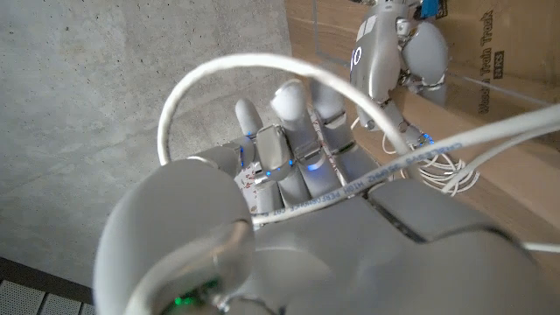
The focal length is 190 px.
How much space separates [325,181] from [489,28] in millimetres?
314

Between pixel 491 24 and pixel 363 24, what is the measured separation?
0.147 meters

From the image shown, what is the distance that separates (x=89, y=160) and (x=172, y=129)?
0.345 metres

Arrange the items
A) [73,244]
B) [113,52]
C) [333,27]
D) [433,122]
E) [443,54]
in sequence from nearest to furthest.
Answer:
[443,54]
[433,122]
[333,27]
[113,52]
[73,244]

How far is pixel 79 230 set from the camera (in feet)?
3.115

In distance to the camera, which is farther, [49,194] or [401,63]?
[49,194]

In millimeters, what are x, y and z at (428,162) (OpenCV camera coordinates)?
(362, 0, 462)

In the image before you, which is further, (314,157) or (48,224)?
(48,224)

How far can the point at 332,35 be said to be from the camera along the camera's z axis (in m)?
0.601

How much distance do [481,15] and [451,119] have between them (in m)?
0.135

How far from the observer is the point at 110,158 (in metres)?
0.841

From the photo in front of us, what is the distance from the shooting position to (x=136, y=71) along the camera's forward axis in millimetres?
716

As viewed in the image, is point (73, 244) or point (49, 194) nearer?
point (49, 194)

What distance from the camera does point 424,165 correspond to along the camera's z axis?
1.550 feet

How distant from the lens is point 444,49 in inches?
8.66

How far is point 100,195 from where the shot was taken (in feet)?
2.974

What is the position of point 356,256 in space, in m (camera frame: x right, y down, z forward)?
(0.024, 0.025, 0.057)

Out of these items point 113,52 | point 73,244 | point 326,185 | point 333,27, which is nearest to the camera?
point 326,185

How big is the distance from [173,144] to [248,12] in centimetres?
61.5

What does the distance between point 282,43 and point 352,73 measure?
697mm

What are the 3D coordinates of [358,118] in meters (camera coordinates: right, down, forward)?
(0.274, -0.134, 0.644)

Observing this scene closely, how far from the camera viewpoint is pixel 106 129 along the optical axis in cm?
77.6

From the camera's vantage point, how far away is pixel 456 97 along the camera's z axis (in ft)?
0.990
